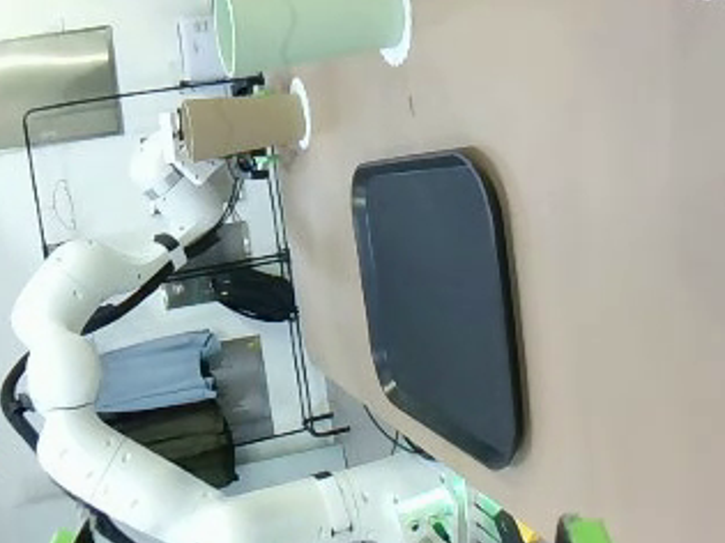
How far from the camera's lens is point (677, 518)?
46.2cm

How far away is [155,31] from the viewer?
438.3 centimetres

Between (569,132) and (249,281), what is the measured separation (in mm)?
4057

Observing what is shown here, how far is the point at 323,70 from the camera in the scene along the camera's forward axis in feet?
3.238

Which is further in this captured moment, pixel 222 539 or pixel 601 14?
pixel 222 539

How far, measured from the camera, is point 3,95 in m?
4.180

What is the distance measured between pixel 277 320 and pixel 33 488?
170.0 centimetres

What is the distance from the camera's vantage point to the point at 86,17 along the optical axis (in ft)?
14.068

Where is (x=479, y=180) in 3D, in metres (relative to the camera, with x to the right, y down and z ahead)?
(0.088, -0.068, 0.620)

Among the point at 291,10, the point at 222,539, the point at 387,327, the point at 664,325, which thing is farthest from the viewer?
the point at 222,539

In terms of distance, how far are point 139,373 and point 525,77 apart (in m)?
4.046

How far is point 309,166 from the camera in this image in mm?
1127

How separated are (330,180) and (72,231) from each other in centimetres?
361.7

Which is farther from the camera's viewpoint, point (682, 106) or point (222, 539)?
point (222, 539)

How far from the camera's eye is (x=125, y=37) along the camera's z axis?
14.259ft

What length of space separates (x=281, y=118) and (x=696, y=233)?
815 millimetres

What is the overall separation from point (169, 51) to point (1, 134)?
1029 millimetres

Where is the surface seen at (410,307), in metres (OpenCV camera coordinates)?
(0.049, 0.036, 0.845)

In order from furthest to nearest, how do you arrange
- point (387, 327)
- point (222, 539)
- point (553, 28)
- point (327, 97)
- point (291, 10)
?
point (222, 539)
point (327, 97)
point (387, 327)
point (291, 10)
point (553, 28)

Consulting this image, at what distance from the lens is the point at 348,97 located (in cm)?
92.0

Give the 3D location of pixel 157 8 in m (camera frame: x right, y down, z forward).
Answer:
(-1.120, -1.473, 4.379)

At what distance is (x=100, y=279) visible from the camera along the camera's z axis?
1.276m

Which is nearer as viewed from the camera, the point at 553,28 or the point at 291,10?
the point at 553,28
